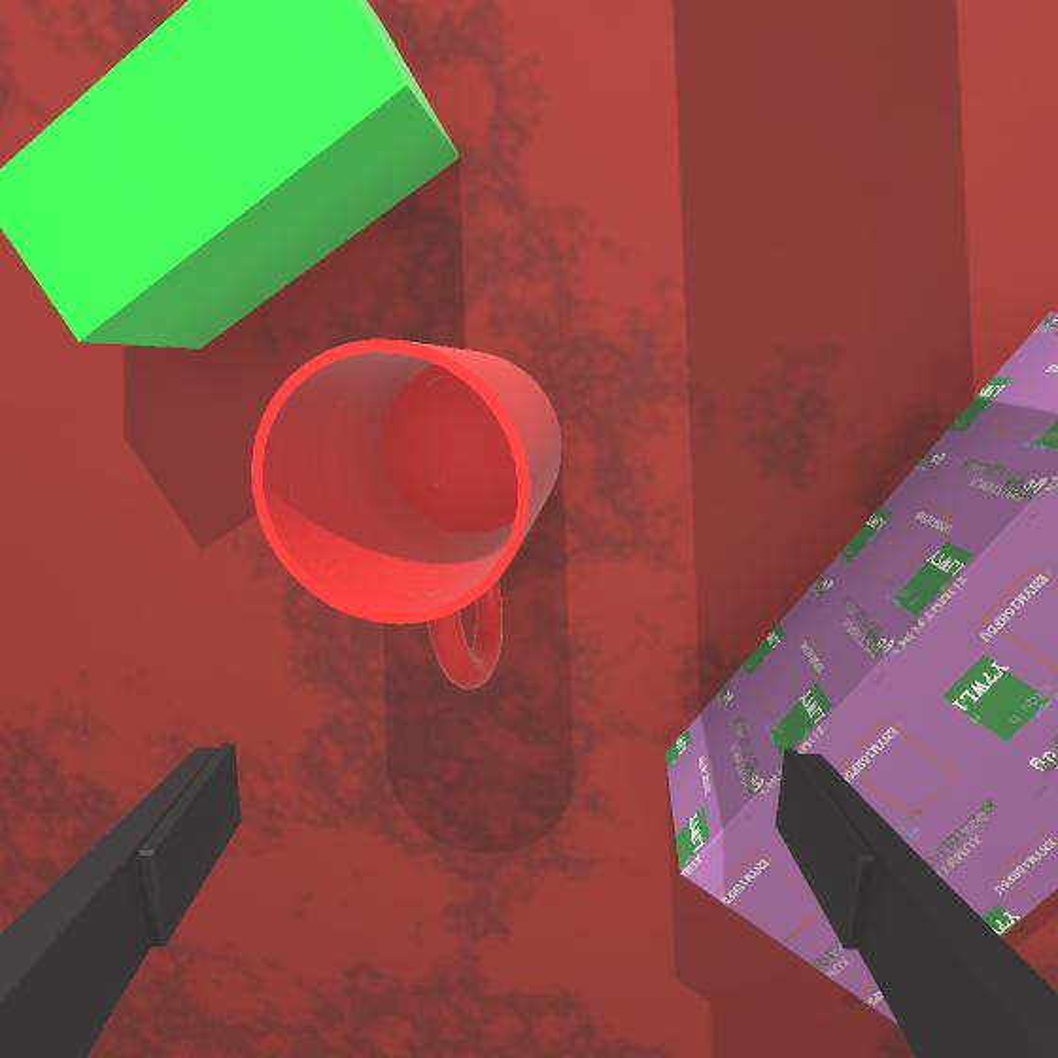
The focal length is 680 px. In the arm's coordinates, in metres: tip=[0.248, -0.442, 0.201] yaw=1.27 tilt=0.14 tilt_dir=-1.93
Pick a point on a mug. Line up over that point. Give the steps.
Mug: at (407, 486)
Going straight down, the gripper lands at: (571, 552)
Gap right in the picture ≈ -0.067 m
Gap up in the picture ≈ 0.025 m
Picture right, in the arm's axes = (cos(yaw), sin(yaw)) = (cos(1.27), sin(1.27)) = (0.296, 0.955)
Picture up, in the arm's axes = (-sin(yaw), cos(yaw)) = (-0.955, 0.296)
Move = gap right · picture right + gap up · picture up = -0.067 · (0.296, 0.955) + 0.025 · (-0.955, 0.296) = (-0.044, -0.057) m
New position = tip + move = (0.248, -0.442) + (-0.044, -0.057) = (0.204, -0.499) m
Length of the move = √((-0.044)² + (-0.057)²) = 0.072 m
Already lined up (within 0.02 m)? 0.072 ≥ 0.02, so no
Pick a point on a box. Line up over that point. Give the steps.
Box: at (907, 686)
Going straight down, the gripper lands at: (571, 552)
Gap right in the picture ≈ 0.102 m
Gap up in the picture ≈ -0.015 m
Picture right, in the arm's axes = (cos(yaw), sin(yaw)) = (cos(1.27), sin(1.27)) = (0.296, 0.955)
Picture up, in the arm's axes = (-sin(yaw), cos(yaw)) = (-0.955, 0.296)
Move = gap right · picture right + gap up · picture up = 0.102 · (0.296, 0.955) + (-0.015) · (-0.955, 0.296) = (0.045, 0.093) m
New position = tip + move = (0.248, -0.442) + (0.045, 0.093) = (0.293, -0.349) m
Length of the move = √(0.045² + 0.093²) = 0.103 m
Already lined up (within 0.02 m)? 0.103 ≥ 0.02, so no
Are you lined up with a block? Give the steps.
Block: at (218, 167)
Going straight down, the gripper lands at: (571, 552)
Gap right in the picture ≈ -0.102 m
Gap up in the picture ≈ 0.126 m
Picture right, in the arm's axes = (cos(yaw), sin(yaw)) = (cos(1.27), sin(1.27)) = (0.296, 0.955)
Picture up, in the arm's axes = (-sin(yaw), cos(yaw)) = (-0.955, 0.296)
Move = gap right · picture right + gap up · picture up = -0.102 · (0.296, 0.955) + 0.126 · (-0.955, 0.296) = (-0.151, -0.060) m
New position = tip + move = (0.248, -0.442) + (-0.151, -0.060) = (0.097, -0.502) m
Length of the move = √((-0.151)² + (-0.060)²) = 0.162 m
Lined up (within 0.02 m)? 0.162 ≥ 0.02, so no
